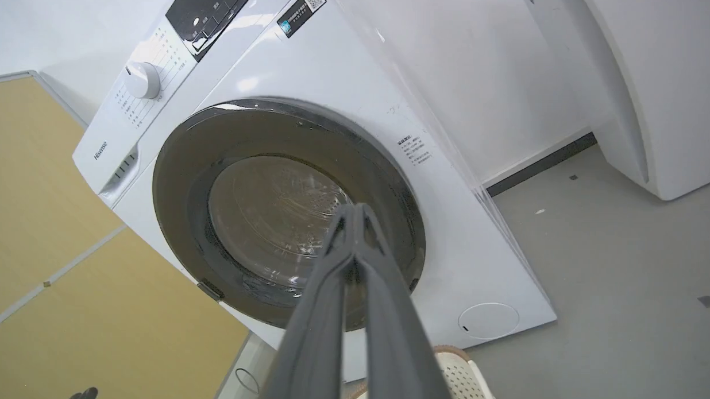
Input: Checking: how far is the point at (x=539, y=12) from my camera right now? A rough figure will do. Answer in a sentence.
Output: The distance between the lens and the point at (x=539, y=12) is 55 cm.
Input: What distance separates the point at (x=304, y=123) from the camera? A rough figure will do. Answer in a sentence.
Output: Along the camera's viewing axis, the point at (x=304, y=123) is 38 cm out.
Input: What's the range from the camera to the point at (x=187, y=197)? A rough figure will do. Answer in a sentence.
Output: The camera sees the point at (x=187, y=197) at a depth of 49 cm.
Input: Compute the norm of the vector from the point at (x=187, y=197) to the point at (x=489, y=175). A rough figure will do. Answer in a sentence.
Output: Measured point to point, the point at (x=187, y=197) and the point at (x=489, y=175) are 86 cm apart.
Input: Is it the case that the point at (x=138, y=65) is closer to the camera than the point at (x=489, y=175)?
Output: yes
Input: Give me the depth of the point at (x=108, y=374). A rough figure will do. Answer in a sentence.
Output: The point at (x=108, y=374) appears at a camera distance of 84 cm.
